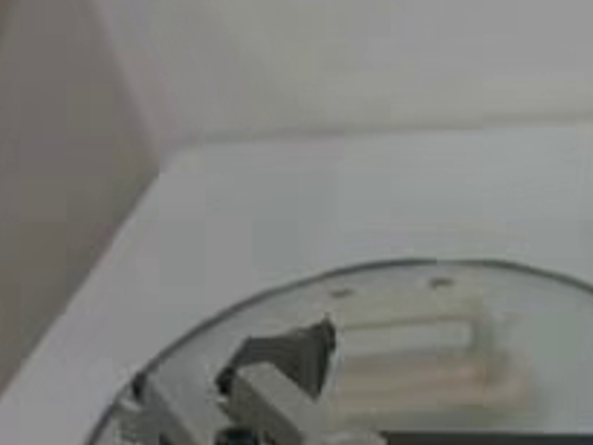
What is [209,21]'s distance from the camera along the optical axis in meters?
0.729

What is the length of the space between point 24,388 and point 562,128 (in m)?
0.398

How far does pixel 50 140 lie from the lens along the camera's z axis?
0.804 m

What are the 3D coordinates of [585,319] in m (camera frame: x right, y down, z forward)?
(0.149, 0.051, 0.481)

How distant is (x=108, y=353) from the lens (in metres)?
0.536

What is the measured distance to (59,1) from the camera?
744 mm

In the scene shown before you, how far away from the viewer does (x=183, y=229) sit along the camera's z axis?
646mm

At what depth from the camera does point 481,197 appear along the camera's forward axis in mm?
621

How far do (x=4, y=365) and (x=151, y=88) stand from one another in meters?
0.308

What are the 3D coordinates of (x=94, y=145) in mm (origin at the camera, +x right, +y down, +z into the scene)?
(-156, -63, 800)

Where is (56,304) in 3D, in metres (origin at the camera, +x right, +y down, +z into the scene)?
(-0.197, 0.066, 0.879)

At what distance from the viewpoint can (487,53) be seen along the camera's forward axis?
69.6 cm

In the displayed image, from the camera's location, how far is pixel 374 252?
581mm

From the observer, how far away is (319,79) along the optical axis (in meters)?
0.734
